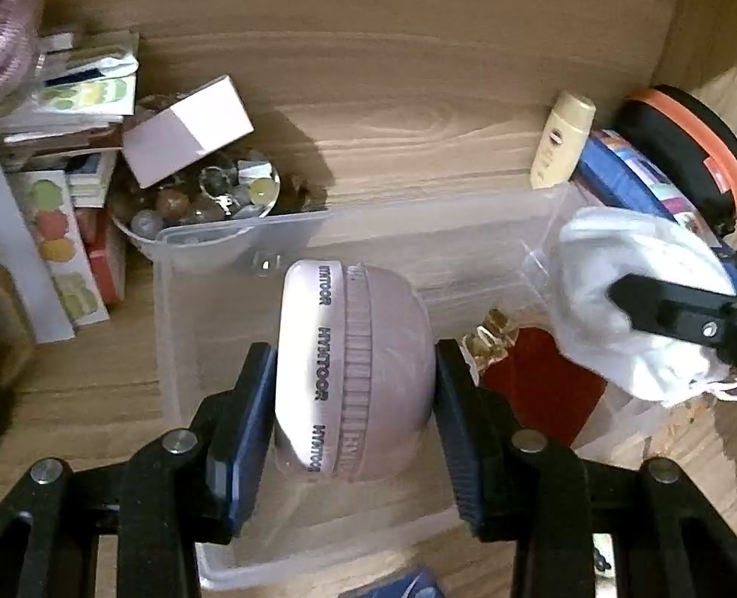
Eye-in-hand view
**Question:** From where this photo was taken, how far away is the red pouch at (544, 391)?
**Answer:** 23.7 cm

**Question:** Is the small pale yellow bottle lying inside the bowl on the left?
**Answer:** No, the bottle is standing at the back on the right.

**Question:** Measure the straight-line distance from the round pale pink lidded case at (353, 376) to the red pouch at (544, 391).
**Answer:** 17.6 cm

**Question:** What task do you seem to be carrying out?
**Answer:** I seem to be moving a round pale pink case into or out of a clear plastic bin.

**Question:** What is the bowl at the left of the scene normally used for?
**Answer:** Holding food or small items

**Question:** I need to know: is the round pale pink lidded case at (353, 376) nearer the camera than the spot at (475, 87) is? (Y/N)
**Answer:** Y

